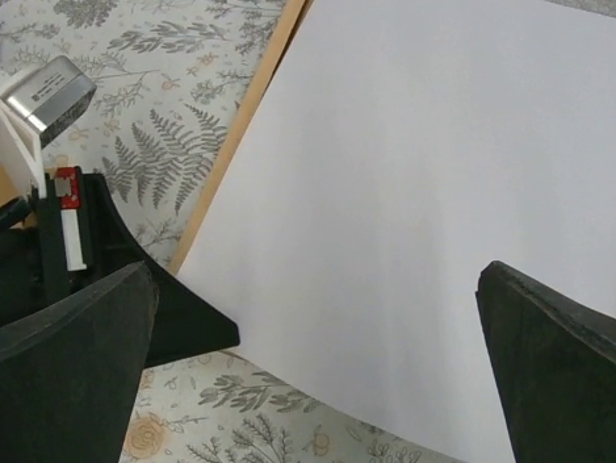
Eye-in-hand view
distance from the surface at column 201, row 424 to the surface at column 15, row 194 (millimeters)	238
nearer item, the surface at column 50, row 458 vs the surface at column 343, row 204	surface at column 50, row 458
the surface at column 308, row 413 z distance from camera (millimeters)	391
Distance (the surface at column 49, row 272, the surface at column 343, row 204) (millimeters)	240
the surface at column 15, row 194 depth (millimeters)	456
